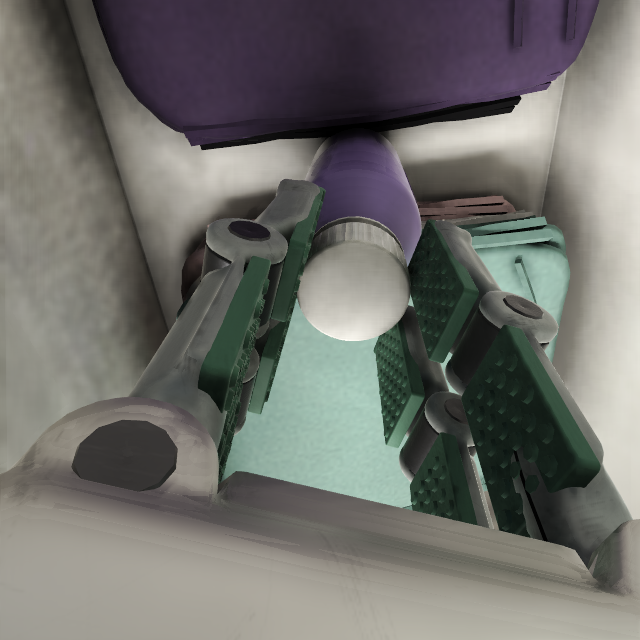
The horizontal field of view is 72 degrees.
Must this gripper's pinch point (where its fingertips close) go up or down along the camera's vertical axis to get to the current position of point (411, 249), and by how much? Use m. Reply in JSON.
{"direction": "up", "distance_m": 0.021}

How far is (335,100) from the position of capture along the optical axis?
0.207 metres

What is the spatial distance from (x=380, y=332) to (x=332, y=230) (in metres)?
0.034

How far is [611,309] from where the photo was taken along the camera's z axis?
26.8 cm

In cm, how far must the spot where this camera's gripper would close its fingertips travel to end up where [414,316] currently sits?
2.4

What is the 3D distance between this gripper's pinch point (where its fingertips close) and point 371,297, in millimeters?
6

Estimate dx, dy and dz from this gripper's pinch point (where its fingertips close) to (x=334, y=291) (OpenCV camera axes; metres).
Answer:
(-0.005, -0.003, 0.002)

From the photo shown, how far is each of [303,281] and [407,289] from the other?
30 mm

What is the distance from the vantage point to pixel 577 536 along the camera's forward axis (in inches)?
2.11

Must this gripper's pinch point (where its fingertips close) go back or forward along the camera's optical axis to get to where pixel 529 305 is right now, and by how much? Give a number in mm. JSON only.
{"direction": "back", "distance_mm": 37}

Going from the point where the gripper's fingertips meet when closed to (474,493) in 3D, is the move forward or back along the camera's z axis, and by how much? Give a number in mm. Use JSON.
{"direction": "back", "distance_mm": 42}

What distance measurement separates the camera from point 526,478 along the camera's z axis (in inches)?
2.53

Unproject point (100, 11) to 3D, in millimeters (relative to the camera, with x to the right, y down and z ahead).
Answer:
(-87, -122, 176)

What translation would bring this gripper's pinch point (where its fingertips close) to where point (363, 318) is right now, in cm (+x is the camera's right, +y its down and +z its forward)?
(0.4, 0.4, 0.6)

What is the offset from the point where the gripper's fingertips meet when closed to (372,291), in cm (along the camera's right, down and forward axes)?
(0.6, -0.3, 0.1)

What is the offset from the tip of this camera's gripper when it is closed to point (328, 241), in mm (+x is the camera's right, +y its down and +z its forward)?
(-7, -17, -3)

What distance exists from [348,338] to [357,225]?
35 mm

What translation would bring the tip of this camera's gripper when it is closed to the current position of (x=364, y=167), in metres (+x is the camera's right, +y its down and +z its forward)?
(0.007, -0.050, 0.031)

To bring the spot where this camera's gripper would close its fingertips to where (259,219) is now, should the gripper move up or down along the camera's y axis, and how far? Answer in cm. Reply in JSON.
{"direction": "up", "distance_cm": 1.8}

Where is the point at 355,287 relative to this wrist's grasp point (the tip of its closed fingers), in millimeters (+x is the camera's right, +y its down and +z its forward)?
(1, -5, 0)
